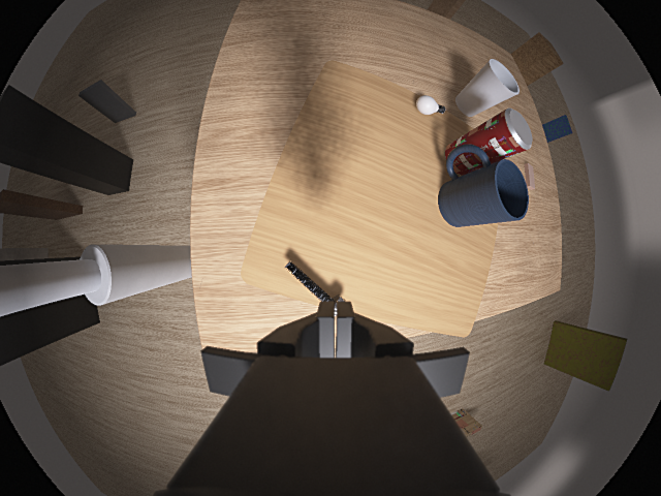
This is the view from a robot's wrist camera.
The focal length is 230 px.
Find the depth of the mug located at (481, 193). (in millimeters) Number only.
204
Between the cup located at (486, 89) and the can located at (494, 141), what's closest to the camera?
can
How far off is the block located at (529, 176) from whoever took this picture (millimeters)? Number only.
318
